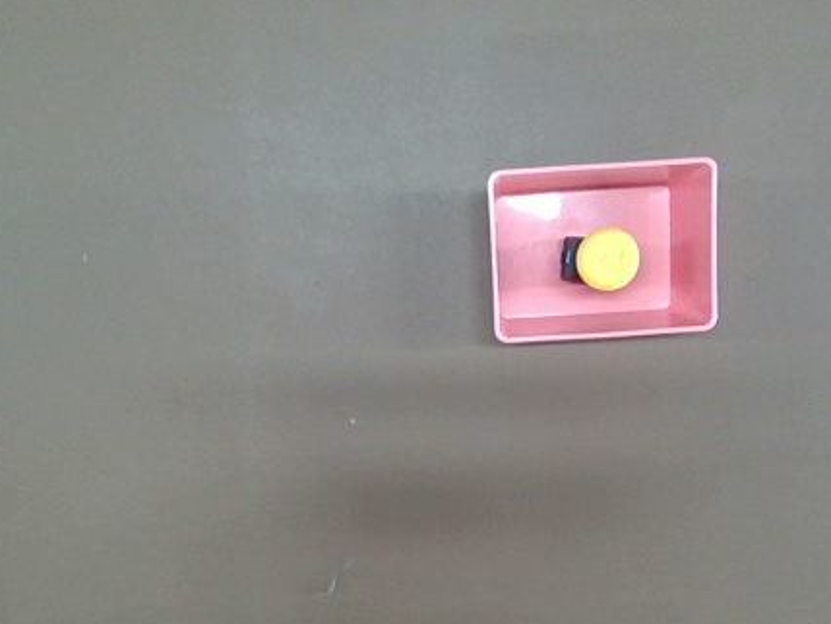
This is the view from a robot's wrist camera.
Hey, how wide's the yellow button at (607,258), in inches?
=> 1.5 inches
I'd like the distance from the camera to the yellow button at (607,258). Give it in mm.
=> 469 millimeters
